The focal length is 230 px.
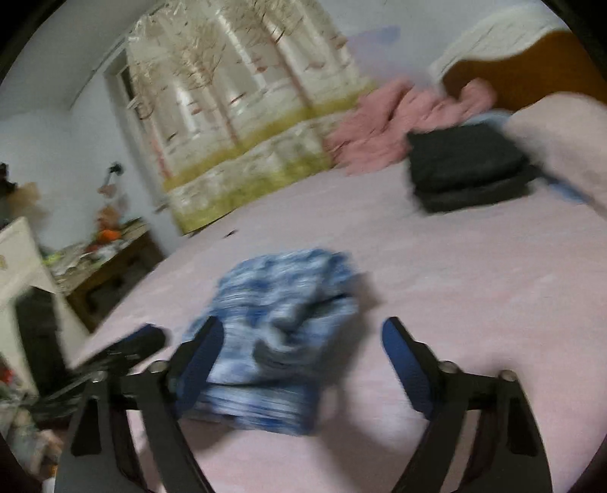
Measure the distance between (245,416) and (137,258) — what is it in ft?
6.293

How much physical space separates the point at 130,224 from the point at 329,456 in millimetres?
1923

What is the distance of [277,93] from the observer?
1.031 metres

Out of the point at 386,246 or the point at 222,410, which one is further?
the point at 386,246

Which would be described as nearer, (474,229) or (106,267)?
(474,229)

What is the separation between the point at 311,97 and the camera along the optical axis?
42.52 inches

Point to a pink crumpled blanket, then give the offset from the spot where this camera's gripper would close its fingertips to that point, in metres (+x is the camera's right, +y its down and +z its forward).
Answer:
[395,125], offset (0.371, -0.566, 0.659)

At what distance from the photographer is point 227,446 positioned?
16.3 centimetres

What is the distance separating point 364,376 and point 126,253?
5.747 ft

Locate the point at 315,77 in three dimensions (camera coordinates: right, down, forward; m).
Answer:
(0.070, -0.995, 1.022)

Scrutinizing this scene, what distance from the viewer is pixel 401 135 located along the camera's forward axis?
0.758 meters

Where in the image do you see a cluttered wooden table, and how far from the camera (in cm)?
(106,258), 118.4 cm

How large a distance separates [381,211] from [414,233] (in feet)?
0.512

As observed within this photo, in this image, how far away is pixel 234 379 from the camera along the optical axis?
157 mm

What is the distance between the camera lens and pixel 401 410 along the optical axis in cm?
13.9

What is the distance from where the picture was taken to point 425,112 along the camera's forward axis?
2.121 feet

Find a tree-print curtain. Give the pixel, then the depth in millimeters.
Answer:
(243,114), 1144 millimeters

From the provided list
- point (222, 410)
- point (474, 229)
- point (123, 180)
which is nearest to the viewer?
point (222, 410)

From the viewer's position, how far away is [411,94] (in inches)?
28.46

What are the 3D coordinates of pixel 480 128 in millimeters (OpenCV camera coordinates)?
(383, -276, 339)
